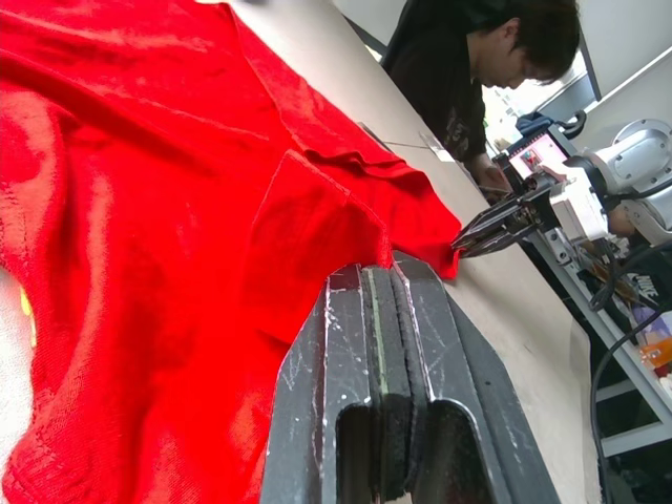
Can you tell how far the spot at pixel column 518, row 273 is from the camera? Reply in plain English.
From where the picture was taken, the spot at pixel column 518, row 273 is about 567 millimetres away.
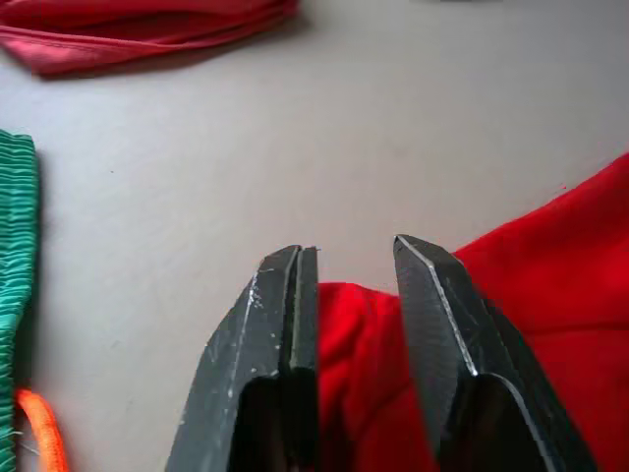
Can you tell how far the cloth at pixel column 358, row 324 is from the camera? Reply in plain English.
From where the picture was taken, the cloth at pixel column 358, row 324 is about 116 millimetres away.
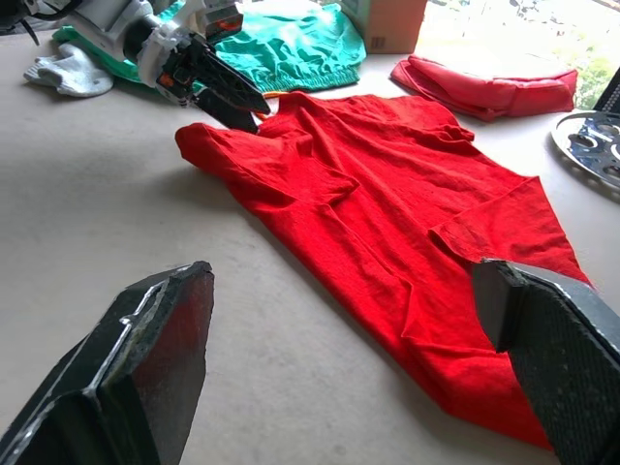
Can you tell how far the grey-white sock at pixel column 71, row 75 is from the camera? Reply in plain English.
From where the picture was taken, the grey-white sock at pixel column 71, row 75 is about 459 millimetres away.
